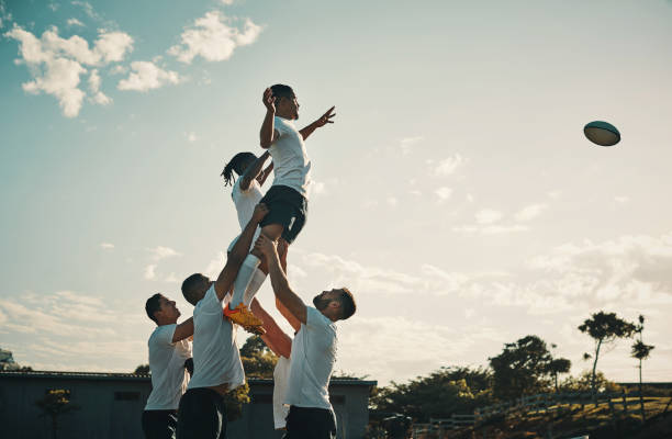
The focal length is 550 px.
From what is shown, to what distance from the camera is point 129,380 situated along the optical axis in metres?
31.8

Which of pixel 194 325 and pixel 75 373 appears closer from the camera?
pixel 194 325

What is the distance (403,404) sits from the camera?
54.2 metres

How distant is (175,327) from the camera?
5.66 metres

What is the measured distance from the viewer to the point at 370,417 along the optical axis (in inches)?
1743

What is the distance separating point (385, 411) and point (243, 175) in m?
52.2

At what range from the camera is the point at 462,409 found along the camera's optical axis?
5128 cm

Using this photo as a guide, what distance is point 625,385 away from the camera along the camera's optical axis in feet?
206

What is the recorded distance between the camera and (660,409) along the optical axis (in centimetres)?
3156

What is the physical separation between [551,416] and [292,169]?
38.4 meters

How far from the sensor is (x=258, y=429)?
32625mm

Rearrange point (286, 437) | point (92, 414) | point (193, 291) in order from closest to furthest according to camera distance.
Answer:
point (286, 437)
point (193, 291)
point (92, 414)

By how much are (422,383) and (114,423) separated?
33.2m

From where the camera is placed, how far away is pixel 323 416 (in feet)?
14.3

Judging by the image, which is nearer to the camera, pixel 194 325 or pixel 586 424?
pixel 194 325

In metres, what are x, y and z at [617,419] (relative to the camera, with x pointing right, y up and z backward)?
(15.46, -11.00, -30.31)

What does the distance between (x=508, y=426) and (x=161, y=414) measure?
39345 mm

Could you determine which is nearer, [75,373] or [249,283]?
[249,283]

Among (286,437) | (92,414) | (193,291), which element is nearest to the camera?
(286,437)

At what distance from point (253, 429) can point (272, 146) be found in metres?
30.3

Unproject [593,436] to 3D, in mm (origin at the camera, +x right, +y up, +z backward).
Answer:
(13805, -11627, -29609)

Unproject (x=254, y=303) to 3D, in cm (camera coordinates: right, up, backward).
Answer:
(-84, -86, -567)

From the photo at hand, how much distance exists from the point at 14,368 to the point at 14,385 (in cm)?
2765
